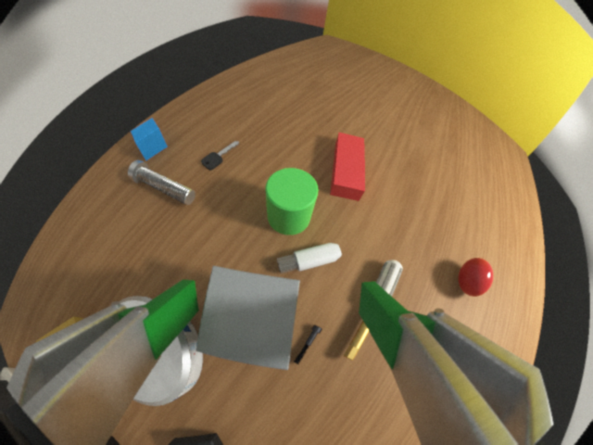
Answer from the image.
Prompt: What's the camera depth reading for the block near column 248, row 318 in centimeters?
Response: 11.4 centimetres.

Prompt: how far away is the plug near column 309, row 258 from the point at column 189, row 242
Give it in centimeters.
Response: 10.9 centimetres.

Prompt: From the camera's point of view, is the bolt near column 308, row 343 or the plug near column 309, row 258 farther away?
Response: The plug.

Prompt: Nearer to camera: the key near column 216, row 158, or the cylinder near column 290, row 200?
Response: The cylinder.

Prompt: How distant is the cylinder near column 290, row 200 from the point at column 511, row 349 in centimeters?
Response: 32.6 centimetres.

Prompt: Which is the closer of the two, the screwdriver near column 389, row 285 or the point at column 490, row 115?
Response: The screwdriver near column 389, row 285.

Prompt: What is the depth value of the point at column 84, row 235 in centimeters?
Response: 17.3 centimetres.

